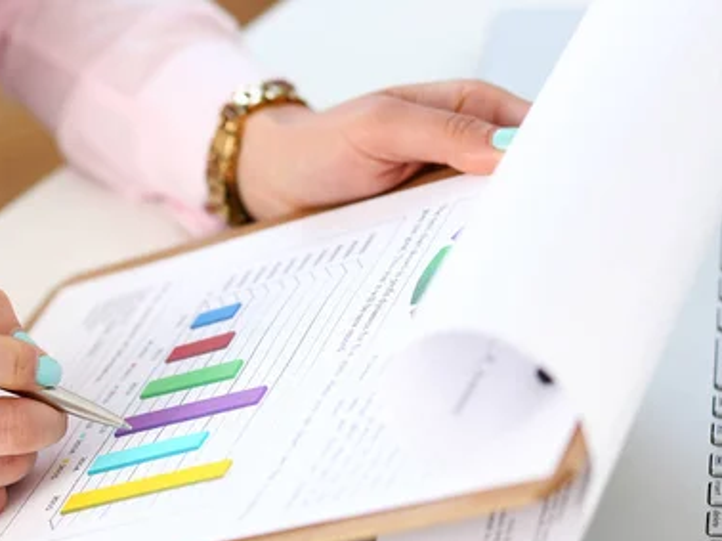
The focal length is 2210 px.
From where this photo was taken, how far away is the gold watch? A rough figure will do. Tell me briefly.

Close to 37 inches.

